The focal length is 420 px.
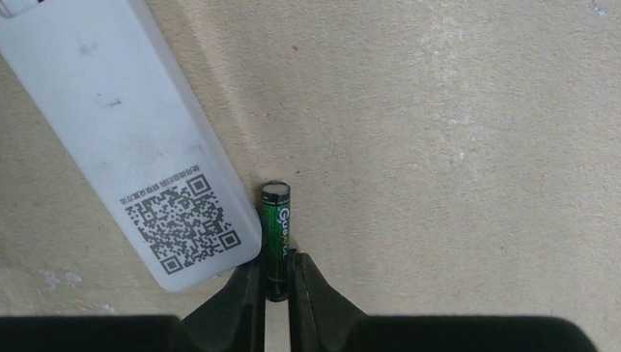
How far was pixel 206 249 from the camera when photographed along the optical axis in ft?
0.408

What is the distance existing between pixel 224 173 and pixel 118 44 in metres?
0.043

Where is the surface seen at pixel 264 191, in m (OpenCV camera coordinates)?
(-0.015, 0.005, 0.134)

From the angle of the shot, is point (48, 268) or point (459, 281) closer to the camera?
point (48, 268)

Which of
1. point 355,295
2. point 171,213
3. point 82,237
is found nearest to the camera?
point 171,213

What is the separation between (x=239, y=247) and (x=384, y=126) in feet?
0.200

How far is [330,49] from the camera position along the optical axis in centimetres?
12.9

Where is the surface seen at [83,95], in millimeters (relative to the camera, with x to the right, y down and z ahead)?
(-59, -21, 105)

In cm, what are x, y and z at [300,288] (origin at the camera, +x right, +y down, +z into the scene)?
(-0.2, 2.7, 10.2)

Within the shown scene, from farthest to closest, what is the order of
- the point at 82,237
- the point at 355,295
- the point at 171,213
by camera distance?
1. the point at 355,295
2. the point at 82,237
3. the point at 171,213

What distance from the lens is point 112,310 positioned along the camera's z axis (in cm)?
15.1

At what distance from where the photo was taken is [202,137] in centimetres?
11.3

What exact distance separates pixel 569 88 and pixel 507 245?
0.197 feet

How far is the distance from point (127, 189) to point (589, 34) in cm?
15.1

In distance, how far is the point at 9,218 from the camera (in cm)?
13.4

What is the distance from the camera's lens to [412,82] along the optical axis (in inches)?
5.37

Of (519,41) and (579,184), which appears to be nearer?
(519,41)

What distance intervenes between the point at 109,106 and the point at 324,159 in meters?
0.068

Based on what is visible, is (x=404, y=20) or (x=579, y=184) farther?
(x=579, y=184)

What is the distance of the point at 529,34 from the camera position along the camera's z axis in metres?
0.136

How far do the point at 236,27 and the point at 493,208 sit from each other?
0.362 feet

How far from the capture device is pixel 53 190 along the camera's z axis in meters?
0.133

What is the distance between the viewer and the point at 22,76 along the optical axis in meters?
0.101
